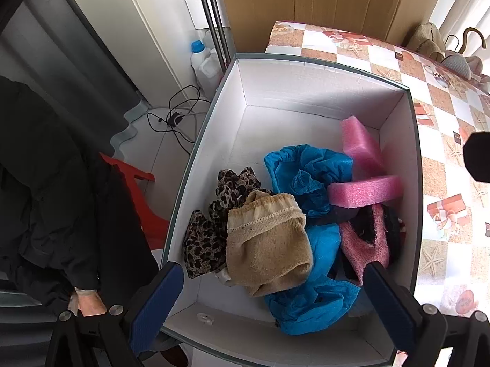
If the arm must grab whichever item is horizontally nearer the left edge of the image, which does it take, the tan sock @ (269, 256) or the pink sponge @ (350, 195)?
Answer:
The tan sock
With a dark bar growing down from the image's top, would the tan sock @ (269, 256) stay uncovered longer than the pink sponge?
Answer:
Yes
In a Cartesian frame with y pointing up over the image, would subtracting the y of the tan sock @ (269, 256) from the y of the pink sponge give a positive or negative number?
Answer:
Positive
